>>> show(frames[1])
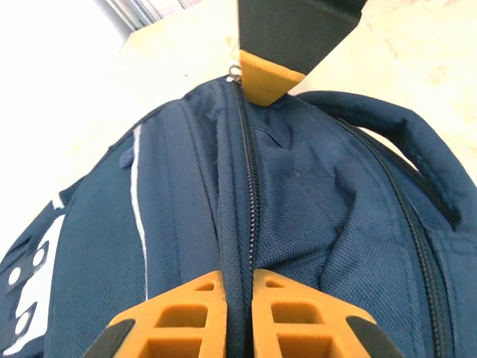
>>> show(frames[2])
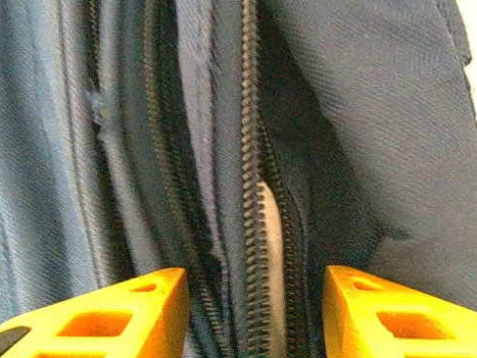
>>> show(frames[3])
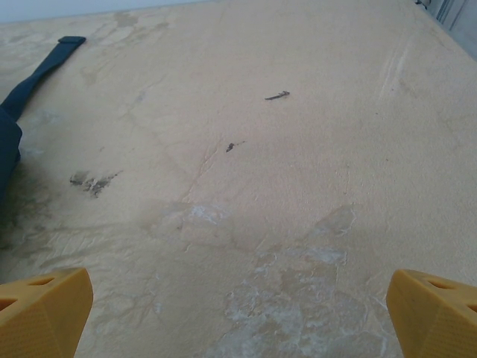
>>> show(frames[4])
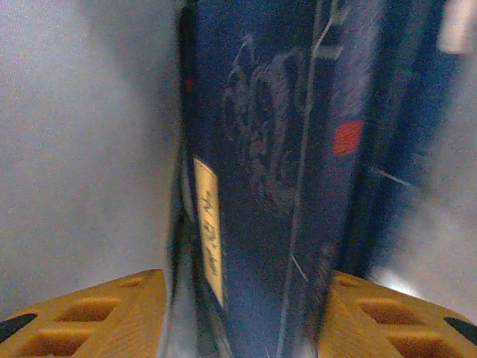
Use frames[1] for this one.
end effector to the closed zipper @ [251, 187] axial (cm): 2
